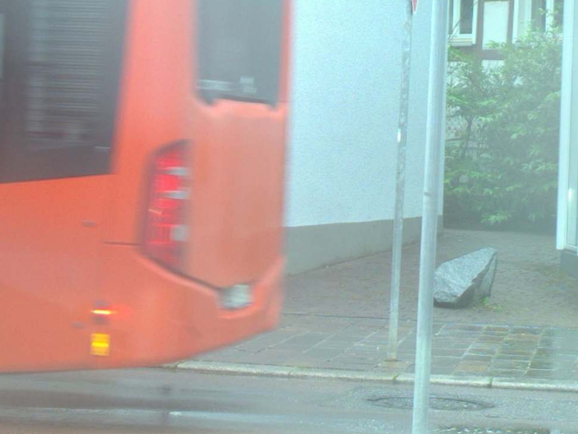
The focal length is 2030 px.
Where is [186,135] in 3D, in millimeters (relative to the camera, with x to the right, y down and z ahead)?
(-510, -403, 10140)

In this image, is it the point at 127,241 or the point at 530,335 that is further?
the point at 530,335

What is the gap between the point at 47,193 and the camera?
10.4 m

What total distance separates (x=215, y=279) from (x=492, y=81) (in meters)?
16.7

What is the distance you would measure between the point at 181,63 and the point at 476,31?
1980 centimetres

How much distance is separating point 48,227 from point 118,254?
398 mm

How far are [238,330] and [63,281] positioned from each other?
3.07 ft

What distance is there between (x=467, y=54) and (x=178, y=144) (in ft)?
49.2

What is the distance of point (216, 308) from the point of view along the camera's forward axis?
1022 centimetres

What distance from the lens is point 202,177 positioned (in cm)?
1020

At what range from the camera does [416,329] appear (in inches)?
641

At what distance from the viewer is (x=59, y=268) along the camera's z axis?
1035cm

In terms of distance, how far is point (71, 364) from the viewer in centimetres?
1036

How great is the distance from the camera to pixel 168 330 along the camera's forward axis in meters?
10.2

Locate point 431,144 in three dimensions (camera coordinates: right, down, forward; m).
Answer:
(1.65, -0.83, 23.41)

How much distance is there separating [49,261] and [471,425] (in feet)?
8.75

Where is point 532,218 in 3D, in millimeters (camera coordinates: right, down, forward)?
(3151, 24, 26175)

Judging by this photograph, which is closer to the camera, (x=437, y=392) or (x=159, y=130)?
(x=159, y=130)

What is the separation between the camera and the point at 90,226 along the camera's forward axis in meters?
10.3

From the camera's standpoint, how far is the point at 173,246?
1023cm

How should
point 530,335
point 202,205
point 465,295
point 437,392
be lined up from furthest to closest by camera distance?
point 465,295
point 530,335
point 437,392
point 202,205

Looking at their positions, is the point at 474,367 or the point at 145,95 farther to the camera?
the point at 474,367

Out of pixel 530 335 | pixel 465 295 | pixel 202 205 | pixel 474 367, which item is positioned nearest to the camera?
pixel 202 205
